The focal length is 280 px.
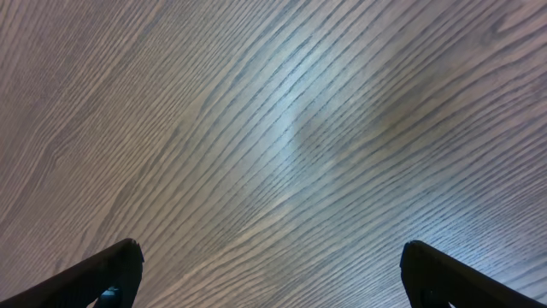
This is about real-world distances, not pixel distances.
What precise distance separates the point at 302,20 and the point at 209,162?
0.153 m

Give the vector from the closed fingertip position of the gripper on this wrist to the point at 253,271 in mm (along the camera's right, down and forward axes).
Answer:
(-18, 89, 194)

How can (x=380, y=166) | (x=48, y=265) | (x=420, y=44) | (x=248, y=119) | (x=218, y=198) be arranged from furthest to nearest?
(x=48, y=265) > (x=218, y=198) > (x=248, y=119) > (x=380, y=166) > (x=420, y=44)

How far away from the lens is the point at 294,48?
0.763 feet

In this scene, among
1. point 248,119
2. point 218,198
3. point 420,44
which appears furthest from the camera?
point 218,198

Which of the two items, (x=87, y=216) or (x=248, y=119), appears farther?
(x=87, y=216)

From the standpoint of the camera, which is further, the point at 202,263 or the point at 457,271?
the point at 202,263

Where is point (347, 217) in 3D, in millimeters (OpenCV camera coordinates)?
(69, 59, 251)

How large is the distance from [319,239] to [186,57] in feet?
0.695

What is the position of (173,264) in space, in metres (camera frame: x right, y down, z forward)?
(-0.112, 0.128, 0.315)

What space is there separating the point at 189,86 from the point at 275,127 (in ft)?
0.303

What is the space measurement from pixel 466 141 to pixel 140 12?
306 mm

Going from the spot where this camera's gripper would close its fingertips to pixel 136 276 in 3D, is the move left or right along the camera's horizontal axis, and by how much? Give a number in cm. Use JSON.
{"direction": "left", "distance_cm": 4.5}

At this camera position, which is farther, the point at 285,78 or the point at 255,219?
the point at 255,219

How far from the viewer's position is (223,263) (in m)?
0.297

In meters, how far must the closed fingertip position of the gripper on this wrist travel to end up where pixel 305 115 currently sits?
0.164

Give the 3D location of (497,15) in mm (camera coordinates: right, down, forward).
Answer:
(159, -96, 193)

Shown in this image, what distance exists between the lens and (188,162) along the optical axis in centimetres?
28.2

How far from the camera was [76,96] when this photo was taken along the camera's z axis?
30.0 cm

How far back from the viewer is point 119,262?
0.081 m

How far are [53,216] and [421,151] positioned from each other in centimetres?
42.5

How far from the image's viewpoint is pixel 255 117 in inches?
9.98

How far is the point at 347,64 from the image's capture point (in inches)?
8.84

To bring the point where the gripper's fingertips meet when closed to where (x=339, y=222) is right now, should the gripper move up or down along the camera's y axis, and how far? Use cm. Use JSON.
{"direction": "down", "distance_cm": 2.9}

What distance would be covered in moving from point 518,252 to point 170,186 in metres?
0.317

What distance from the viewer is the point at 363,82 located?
8.83 inches

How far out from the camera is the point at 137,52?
0.270 meters
